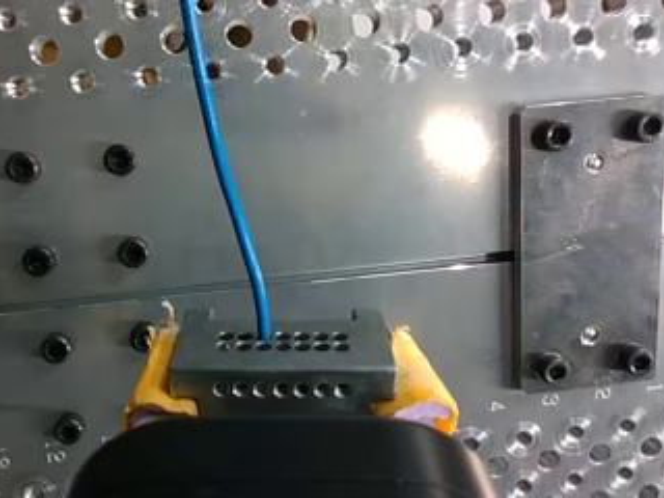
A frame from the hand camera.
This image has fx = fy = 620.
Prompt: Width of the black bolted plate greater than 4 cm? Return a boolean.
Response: True

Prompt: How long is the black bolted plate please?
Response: ~10 cm

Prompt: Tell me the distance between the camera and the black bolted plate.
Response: ~21 cm

